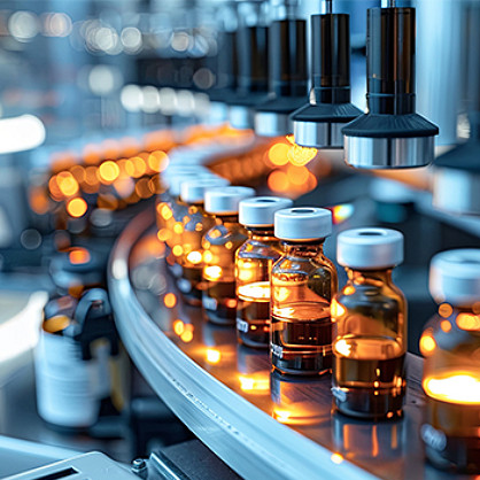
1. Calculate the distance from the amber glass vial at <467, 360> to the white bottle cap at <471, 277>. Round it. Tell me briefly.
About 2 centimetres.
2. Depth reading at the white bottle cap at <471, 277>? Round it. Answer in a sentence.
I'd estimate 31 centimetres.
